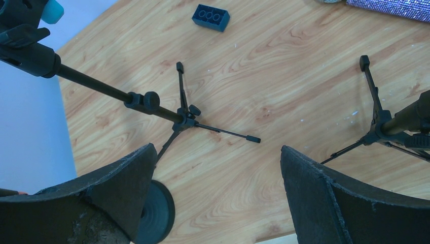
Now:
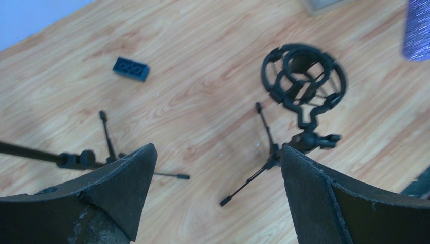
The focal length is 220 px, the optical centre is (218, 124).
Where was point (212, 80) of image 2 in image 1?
[302, 28]
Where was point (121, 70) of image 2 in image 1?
[200, 19]
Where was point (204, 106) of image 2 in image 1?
[288, 60]
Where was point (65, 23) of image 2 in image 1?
out of view
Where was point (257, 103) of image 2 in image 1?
[364, 57]
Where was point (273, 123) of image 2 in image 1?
[385, 85]
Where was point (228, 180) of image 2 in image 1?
[308, 152]
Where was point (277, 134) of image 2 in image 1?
[389, 101]
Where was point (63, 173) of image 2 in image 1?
[144, 119]
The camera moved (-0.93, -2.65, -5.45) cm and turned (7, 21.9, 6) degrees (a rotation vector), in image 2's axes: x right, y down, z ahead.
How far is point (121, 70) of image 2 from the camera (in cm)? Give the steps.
In image 1: (200, 19)
Lens distortion: small
With the camera's turn undone = (200, 19) rotated by (-7, -21.9, -6) degrees = (101, 47)
Parallax in y = 47 − 70 = -23 px
Pixels from centre = 47 − 124 = -77 px
Depth = (focal length × move down − pixels from centre × move ahead) / parallax = (220 × (-2.65) − (-77) × (-5.45)) / (-23) = (-583 − 419.65) / (-23) = -1002.65 / (-23) = 43.6 cm
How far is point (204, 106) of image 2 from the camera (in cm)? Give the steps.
In image 1: (288, 60)
Lens distortion: small
With the camera's turn undone = (288, 60) rotated by (-7, -21.9, -6) degrees = (196, 88)
Parallax in y = 88 − 106 = -18 px
Pixels from centre = 88 − 124 = -36 px
Depth = (focal length × move down − pixels from centre × move ahead) / parallax = (220 × (-2.65) − (-36) × (-5.45)) / (-18) = (-583 − 196.2) / (-18) = -779.2 / (-18) = 43.3 cm
